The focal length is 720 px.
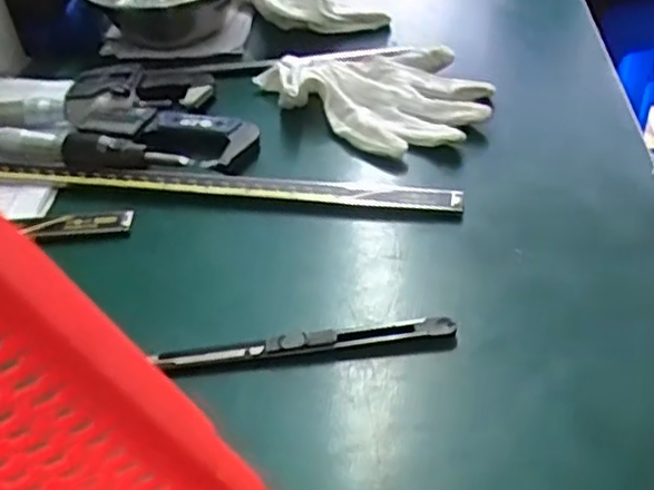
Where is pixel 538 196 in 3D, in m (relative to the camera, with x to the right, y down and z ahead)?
(0.117, -0.027, 0.394)

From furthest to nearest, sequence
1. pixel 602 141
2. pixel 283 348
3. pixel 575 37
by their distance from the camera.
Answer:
pixel 575 37 → pixel 602 141 → pixel 283 348

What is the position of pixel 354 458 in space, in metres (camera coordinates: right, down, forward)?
(0.012, 0.091, 0.308)

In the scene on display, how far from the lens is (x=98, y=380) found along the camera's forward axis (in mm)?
200

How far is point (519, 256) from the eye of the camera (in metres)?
0.37

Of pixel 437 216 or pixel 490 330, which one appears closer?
pixel 490 330

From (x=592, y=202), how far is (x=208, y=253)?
0.21 m

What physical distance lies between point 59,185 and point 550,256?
0.921 feet

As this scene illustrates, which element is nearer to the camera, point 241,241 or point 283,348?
point 283,348

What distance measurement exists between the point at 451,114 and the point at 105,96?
219 millimetres

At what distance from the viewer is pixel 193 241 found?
1.279 feet

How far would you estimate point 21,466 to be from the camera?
0.720ft

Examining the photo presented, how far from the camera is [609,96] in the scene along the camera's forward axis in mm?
812

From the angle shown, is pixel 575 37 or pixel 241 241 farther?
pixel 575 37

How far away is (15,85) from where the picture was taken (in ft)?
1.67

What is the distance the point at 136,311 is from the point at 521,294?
0.640ft

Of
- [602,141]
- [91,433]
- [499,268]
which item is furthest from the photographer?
[602,141]

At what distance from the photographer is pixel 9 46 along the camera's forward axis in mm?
516

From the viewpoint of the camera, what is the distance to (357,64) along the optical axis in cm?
48.3

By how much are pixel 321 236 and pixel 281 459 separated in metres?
0.13

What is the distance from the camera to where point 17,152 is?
44.2cm

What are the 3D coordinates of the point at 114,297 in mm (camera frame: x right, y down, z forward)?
(-110, 28, 379)

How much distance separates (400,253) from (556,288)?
0.263 ft
